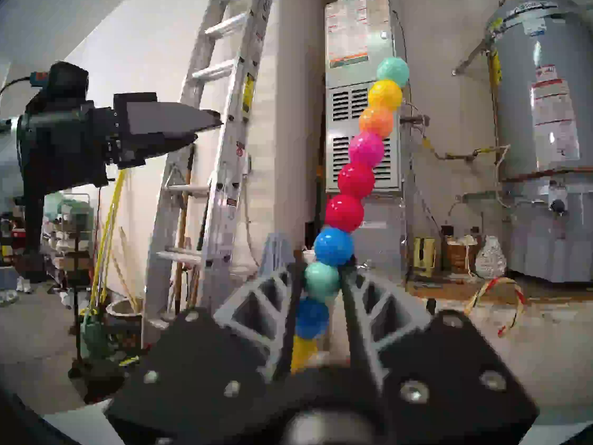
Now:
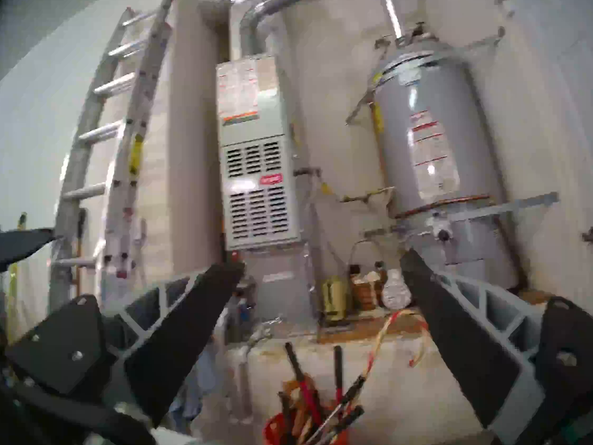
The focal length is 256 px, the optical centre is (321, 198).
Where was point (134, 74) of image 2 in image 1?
[245, 14]
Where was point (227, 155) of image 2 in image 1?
[333, 98]
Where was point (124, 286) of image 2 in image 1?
[232, 212]
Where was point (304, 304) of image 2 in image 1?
[394, 254]
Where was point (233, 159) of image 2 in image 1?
[339, 102]
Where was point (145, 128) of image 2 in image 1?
[256, 68]
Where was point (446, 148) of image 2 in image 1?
[570, 110]
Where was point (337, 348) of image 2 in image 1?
[430, 300]
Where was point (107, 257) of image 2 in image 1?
[219, 185]
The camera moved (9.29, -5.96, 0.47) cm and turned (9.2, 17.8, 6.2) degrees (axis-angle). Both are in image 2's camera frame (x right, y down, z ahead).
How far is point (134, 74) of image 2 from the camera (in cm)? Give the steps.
In image 1: (245, 14)
Lens distortion: too large to triangulate
Depth by eye ≈ 111.7 cm
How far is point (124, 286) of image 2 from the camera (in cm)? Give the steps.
In image 1: (232, 212)
Lens distortion: too large to triangulate
Depth by eye ≈ 86.5 cm
